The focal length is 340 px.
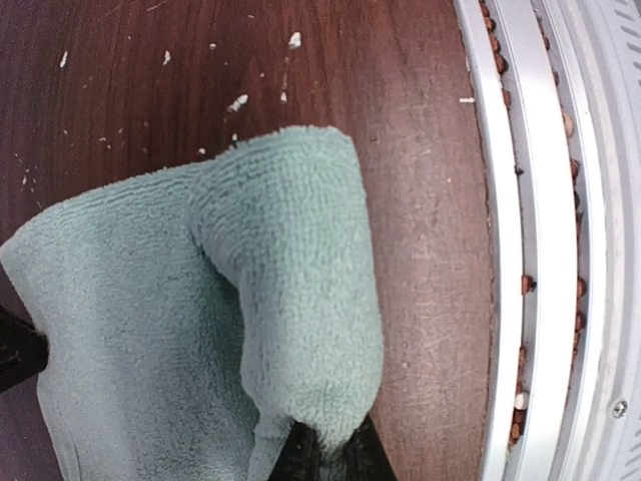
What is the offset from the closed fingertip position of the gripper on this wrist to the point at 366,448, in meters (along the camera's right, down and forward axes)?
(0.008, -0.007, -0.023)

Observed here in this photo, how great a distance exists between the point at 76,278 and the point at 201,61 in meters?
0.096

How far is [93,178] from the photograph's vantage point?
0.113 m

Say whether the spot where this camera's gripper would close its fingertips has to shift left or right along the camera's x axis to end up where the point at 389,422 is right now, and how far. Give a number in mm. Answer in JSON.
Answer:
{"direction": "right", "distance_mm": 22}

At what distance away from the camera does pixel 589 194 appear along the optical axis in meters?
0.113

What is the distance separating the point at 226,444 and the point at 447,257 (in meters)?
0.105

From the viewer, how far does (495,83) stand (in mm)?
112

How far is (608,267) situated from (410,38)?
0.128m

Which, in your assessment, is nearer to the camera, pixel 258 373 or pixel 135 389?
pixel 258 373

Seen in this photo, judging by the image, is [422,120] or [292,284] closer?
[292,284]

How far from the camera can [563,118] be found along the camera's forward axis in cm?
11.1

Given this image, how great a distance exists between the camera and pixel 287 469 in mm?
62

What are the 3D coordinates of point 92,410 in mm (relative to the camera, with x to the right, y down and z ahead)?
(-100, 68, 108)

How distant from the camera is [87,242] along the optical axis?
0.103m

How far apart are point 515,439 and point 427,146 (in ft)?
0.436

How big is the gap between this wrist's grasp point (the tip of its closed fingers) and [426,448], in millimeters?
55

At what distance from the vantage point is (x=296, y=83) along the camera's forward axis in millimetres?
112

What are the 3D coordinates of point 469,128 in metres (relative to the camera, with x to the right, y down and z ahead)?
(0.052, -0.046, 0.113)

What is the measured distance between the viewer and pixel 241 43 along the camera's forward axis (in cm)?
11.1

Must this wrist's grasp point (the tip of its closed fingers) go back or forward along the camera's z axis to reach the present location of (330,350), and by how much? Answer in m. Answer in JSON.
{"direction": "back", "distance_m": 0.018}

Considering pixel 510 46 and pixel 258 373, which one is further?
pixel 510 46

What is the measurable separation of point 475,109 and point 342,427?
0.117 metres

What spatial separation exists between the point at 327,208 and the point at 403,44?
81 millimetres

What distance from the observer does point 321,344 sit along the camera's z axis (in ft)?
0.247

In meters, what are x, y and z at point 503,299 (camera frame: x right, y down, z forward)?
(0.066, 0.018, 0.116)
